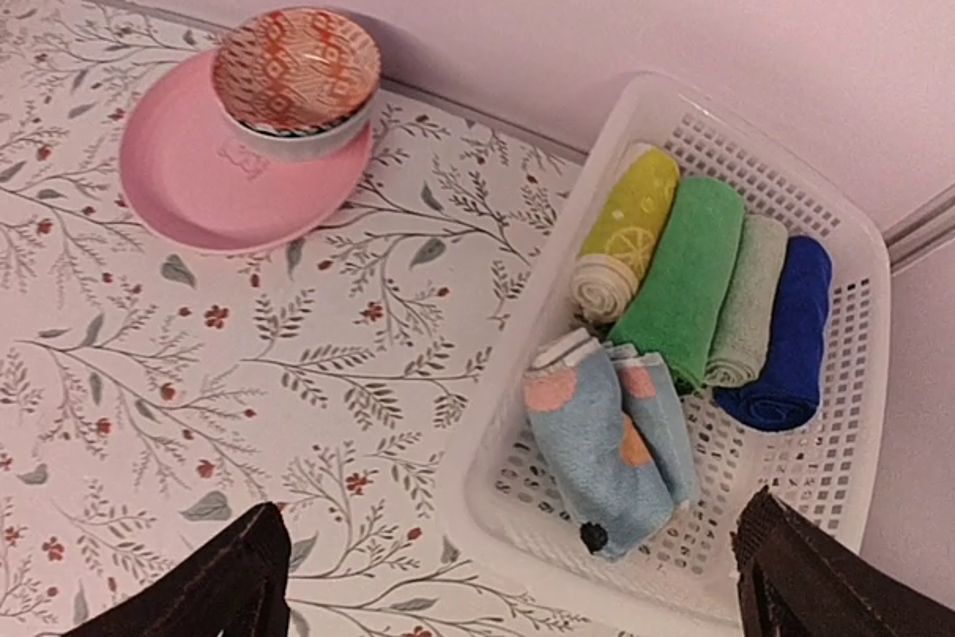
1. With the camera held level facing south, which way from centre lies the blue towel seen at (779,399), east or west?
west
2. Moving the blue towel seen at (779,399) away from the photo's centre by pulling: which side is the puller on, left or right?
right
